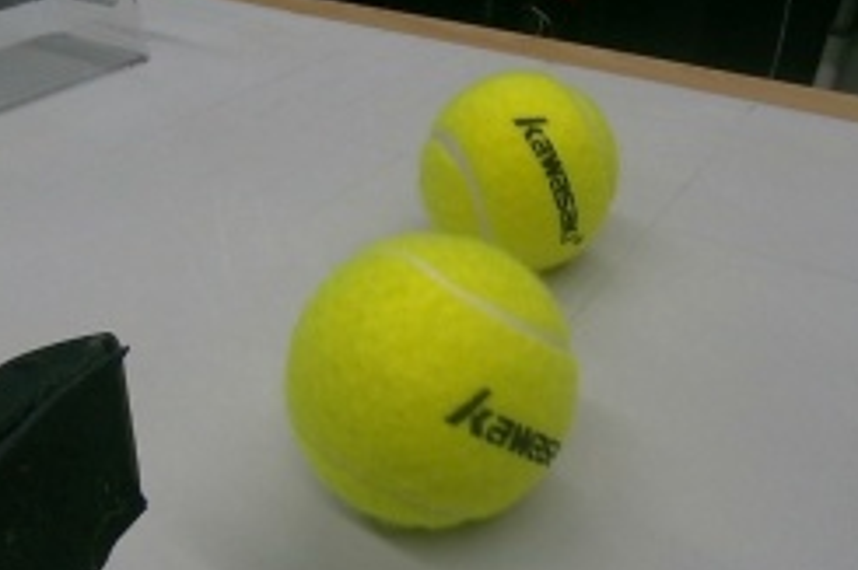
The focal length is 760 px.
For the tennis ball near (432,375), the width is 61mm.
